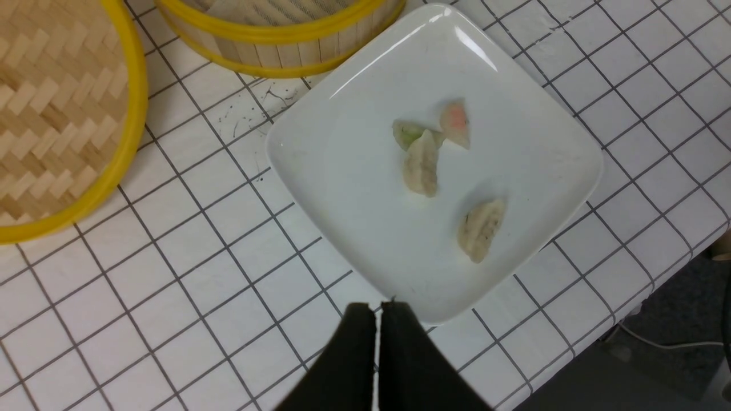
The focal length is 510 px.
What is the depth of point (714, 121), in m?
0.489
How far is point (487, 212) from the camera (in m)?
0.431
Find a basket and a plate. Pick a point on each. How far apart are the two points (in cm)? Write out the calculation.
Basket: at (298, 49), depth ≈ 43.6 cm
Plate: at (432, 61), depth ≈ 48.2 cm
Difference across the image ≈ 11.9 cm
Depth difference = 48.2 - 43.6 = 4.6 cm
Distance = √(difference across the image² + depth difference²) = √(11.9² + 4.6²) = 12.8 cm
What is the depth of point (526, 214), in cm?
45.4
